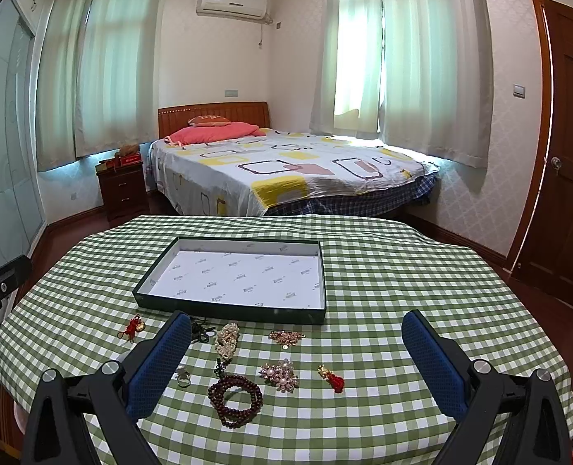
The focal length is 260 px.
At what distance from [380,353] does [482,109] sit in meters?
1.652

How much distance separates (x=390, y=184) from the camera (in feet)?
4.143

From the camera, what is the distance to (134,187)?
79.93 inches

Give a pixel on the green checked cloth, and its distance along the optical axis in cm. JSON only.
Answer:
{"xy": [297, 451], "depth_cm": 19.6}

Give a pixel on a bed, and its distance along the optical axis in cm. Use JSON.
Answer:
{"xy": [277, 174], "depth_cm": 93.5}

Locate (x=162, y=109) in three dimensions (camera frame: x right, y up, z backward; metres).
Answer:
(-1.299, 1.289, -2.202)

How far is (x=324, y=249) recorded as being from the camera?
22.93 inches

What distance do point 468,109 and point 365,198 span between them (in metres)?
1.018

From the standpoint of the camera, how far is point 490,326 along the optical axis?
33.2cm

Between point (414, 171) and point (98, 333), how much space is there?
165.2cm

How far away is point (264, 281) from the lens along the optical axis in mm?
474

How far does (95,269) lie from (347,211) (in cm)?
98.3

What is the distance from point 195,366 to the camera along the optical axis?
29.9 centimetres

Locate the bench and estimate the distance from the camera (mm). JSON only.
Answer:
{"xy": [421, 265], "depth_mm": 520}

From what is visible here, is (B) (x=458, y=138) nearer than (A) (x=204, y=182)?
No

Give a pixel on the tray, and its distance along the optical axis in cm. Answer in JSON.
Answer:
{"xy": [231, 310], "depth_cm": 37.0}

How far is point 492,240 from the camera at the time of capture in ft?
4.448

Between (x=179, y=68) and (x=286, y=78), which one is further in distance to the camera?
(x=286, y=78)

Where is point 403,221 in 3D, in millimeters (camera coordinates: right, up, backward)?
(957, 99, -1932)

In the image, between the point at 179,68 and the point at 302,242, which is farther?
the point at 179,68

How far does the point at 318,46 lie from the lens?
81.01 inches
